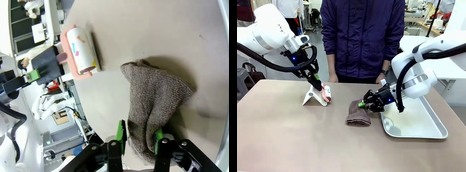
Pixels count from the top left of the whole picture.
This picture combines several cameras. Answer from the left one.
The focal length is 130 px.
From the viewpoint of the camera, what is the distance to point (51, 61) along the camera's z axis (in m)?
0.28

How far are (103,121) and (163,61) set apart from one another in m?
0.36

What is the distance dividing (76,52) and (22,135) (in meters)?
4.32

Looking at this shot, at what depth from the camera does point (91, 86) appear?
1.446 feet

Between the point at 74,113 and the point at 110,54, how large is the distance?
7.468 ft

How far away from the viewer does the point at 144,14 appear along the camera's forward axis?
14.1cm

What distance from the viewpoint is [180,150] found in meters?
0.08

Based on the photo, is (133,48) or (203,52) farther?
(133,48)

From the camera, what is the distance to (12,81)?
25.5 centimetres

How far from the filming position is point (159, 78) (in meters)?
0.12

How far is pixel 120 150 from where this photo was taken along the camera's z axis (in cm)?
9.2

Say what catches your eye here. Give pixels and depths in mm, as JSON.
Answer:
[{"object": "cloth", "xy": [157, 97], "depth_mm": 121}]

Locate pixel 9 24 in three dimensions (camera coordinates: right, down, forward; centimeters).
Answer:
(-427.7, -269.4, 363.2)

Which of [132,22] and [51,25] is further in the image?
[51,25]

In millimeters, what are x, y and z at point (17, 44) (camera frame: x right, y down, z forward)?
(-4121, -1945, 4364)

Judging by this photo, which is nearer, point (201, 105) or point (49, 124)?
point (201, 105)

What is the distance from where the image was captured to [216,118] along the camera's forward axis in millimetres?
99

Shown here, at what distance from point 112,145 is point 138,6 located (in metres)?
0.16
